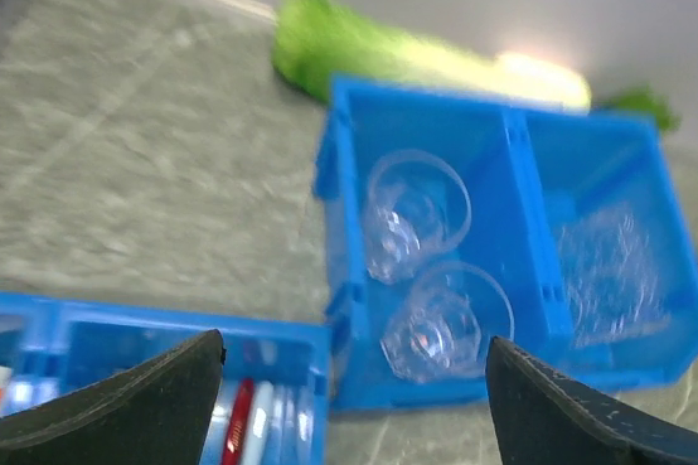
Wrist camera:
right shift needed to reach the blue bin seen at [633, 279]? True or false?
true

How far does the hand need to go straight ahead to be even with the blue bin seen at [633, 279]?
16.4 centimetres

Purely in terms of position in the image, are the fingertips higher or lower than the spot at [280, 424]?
higher

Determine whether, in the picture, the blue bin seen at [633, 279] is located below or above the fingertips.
above

